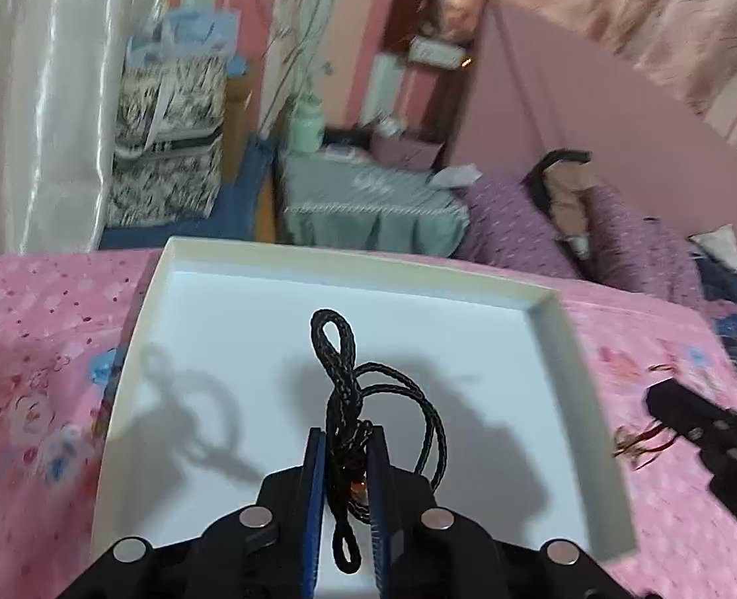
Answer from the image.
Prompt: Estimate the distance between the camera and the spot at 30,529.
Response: roughly 136 mm

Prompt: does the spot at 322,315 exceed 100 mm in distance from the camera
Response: yes

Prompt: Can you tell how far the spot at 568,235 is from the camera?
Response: roughly 1032 mm

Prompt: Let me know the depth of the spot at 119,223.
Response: roughly 692 mm

